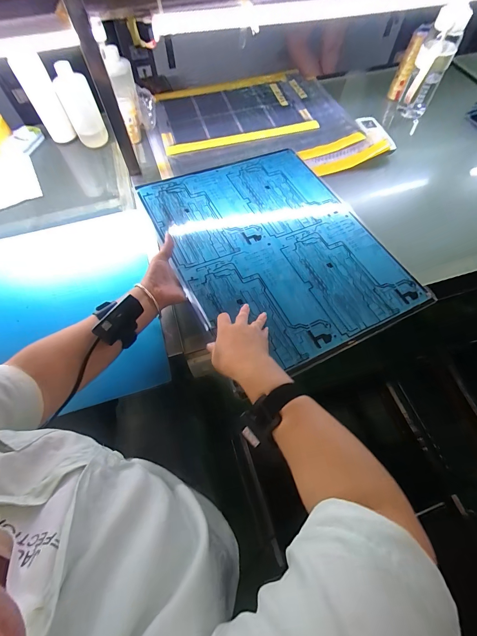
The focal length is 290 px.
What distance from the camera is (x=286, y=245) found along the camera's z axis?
614 mm

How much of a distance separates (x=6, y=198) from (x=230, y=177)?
0.592 m

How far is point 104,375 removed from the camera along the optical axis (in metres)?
0.478

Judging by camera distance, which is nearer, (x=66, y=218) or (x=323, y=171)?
(x=66, y=218)

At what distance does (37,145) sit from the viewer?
77.3 centimetres

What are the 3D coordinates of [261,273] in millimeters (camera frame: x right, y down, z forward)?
(44, -87, 573)

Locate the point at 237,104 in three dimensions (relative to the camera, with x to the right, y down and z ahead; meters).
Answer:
(-0.002, -0.636, 0.877)

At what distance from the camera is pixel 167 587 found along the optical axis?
0.178 m

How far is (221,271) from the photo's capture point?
569mm

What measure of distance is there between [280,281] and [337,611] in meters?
0.472

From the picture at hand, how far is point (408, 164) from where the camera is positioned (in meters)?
0.959

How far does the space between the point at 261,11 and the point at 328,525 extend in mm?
802

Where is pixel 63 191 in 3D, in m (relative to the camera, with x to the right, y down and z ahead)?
(-0.424, -0.307, 0.712)

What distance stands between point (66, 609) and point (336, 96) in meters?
1.298

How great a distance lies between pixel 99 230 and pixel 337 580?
738 mm

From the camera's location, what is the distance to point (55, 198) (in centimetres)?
69.8

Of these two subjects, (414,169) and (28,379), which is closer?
(28,379)

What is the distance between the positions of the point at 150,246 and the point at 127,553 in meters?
0.659

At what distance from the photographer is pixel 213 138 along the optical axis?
2.582 feet

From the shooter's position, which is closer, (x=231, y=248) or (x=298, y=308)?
(x=298, y=308)

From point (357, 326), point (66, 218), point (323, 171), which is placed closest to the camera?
point (357, 326)

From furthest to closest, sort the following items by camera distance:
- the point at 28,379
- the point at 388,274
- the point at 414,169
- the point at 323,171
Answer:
1. the point at 414,169
2. the point at 323,171
3. the point at 388,274
4. the point at 28,379

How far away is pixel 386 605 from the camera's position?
0.160 m
